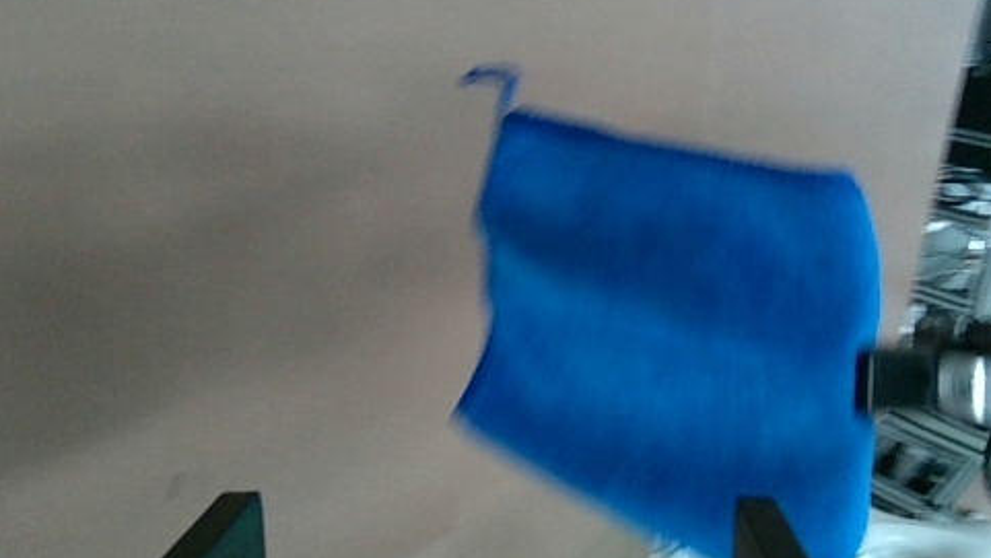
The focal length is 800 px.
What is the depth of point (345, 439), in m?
0.628
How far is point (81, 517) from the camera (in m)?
0.493
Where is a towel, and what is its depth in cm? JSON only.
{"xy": [687, 295], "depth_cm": 30.0}
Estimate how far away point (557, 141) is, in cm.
32.5
